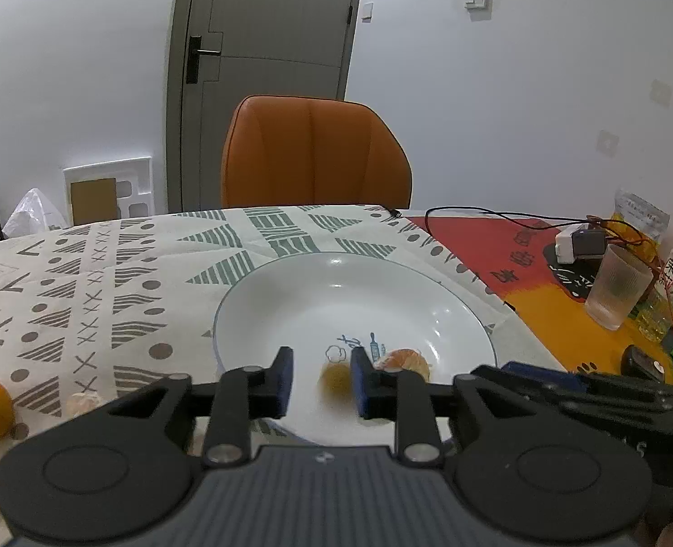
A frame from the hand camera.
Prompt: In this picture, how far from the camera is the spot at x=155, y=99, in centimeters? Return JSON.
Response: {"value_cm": 124.0}

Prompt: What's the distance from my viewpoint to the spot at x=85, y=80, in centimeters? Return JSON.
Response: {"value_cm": 101.8}

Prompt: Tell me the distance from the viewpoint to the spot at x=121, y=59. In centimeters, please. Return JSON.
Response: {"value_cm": 105.5}

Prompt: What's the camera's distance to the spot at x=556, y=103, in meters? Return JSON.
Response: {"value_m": 0.671}

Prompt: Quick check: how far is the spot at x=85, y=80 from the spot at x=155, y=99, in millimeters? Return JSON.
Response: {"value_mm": 384}

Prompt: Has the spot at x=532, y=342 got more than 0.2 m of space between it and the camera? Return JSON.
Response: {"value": true}

